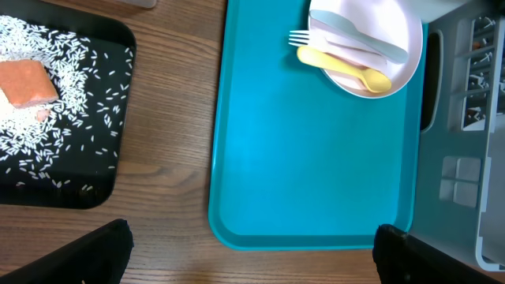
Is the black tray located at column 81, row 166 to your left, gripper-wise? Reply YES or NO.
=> YES
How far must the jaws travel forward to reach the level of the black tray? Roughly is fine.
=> 163 millimetres
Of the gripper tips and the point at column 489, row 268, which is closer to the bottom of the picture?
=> the point at column 489, row 268
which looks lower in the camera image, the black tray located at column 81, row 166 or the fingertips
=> the fingertips
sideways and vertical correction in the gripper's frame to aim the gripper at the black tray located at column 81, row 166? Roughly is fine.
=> 184 millimetres to the left; 72 millimetres down
